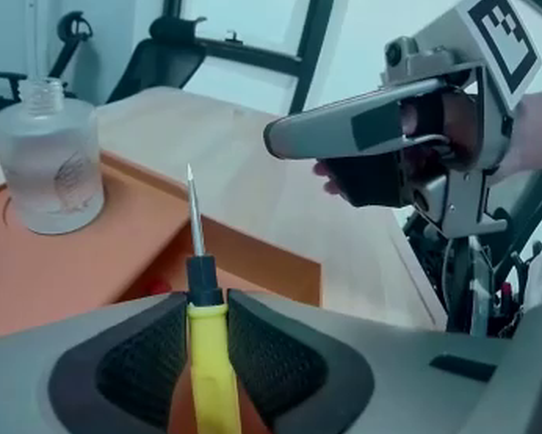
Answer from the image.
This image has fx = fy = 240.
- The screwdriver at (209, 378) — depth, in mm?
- 96 mm
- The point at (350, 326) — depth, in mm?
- 86 mm
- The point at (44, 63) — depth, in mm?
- 810 mm
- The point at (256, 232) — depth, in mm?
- 287 mm
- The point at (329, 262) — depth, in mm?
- 293 mm
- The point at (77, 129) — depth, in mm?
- 87 mm
